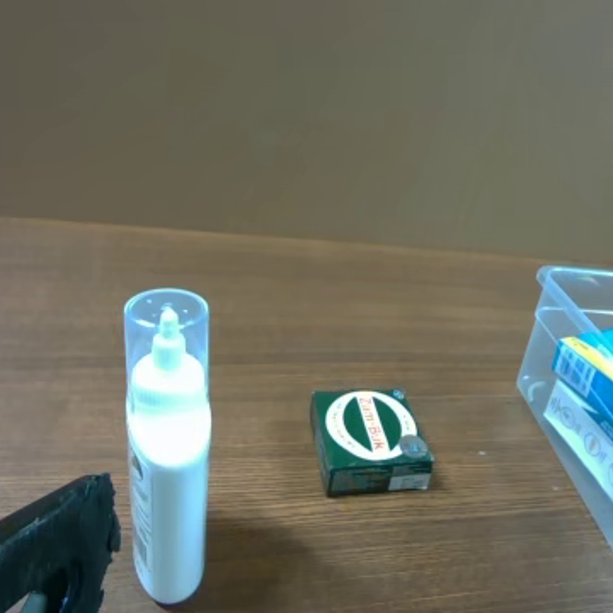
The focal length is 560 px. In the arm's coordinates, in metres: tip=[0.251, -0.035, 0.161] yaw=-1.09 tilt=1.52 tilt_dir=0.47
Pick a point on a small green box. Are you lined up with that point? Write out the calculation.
Small green box: pixel (375, 457)
Where the gripper would land if lowered vertically: below the image
Gap right in the image ≈ 0.010 m
Gap up in the image ≈ 0.166 m
Image right, in the arm's axes = (cos(yaw), sin(yaw)) = (cos(-1.09), sin(-1.09)) = (0.462, -0.887)
Image up, in the arm's axes = (-sin(yaw), cos(yaw)) = (0.887, 0.462)
Move = gap right × image right + gap up × image up = 0.010 × (0.462, -0.887) + 0.166 × (0.887, 0.462) = (0.152, 0.068) m
New position = tip + move = (0.251, -0.035) + (0.152, 0.068) = (0.403, 0.033) m
Distance to move = √(0.152² + 0.068²) = 0.167 m
Lined up (within 0.02 m)? 0.167 ≥ 0.02, so no
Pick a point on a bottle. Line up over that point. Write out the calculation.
Bottle: pixel (167, 315)
Where the gripper would land if lowered vertically: below the image
Gap right in the image ≈ -0.076 m
Gap up in the image ≈ 0.106 m
Image right, in the arm's axes = (cos(yaw), sin(yaw)) = (cos(-1.09), sin(-1.09)) = (0.462, -0.887)
Image up, in the arm's axes = (-sin(yaw), cos(yaw)) = (0.887, 0.462)
Move = gap right × image right + gap up × image up = -0.076 × (0.462, -0.887) + 0.106 × (0.887, 0.462) = (0.059, 0.116) m
New position = tip + move = (0.251, -0.035) + (0.059, 0.116) = (0.310, 0.081) m
Distance to move = √(0.059² + 0.116²) = 0.130 m
Lined up before moving (within 0.02 m)? 0.130 ≥ 0.02, so no
